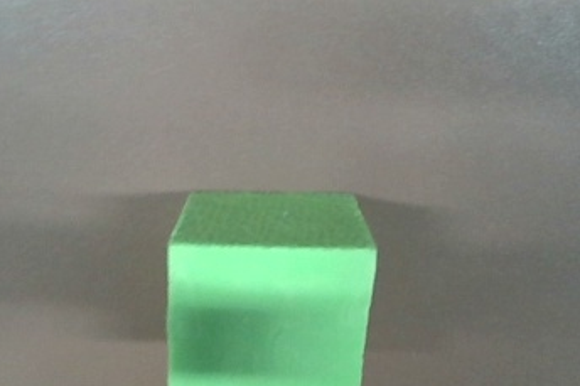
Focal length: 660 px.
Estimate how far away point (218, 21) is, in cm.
23.0
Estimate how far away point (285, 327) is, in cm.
19.5
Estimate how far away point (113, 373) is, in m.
0.27
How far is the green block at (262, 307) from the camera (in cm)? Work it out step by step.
True size ≈ 6.0 cm
Edge pixels: (167, 306), (370, 309)
Size in the image = sqrt((370 - 167)^2 + (309 - 306)^2) = 203 px
Depth = focal length * true size / size in the image = 660 * 6.0 / 203 = 19.5 cm
